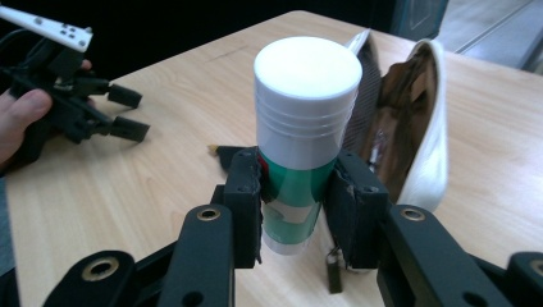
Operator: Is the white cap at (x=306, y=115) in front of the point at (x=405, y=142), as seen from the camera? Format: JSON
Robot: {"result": true}
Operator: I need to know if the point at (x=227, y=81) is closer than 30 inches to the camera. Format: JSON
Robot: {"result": true}
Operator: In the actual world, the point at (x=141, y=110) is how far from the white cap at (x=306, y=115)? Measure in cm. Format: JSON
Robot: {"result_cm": 38.5}
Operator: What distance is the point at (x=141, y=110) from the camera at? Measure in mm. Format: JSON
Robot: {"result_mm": 394}
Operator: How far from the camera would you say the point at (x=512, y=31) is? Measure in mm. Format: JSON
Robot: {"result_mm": 1854}
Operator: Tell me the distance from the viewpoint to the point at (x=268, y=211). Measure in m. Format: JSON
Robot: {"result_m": 0.098}
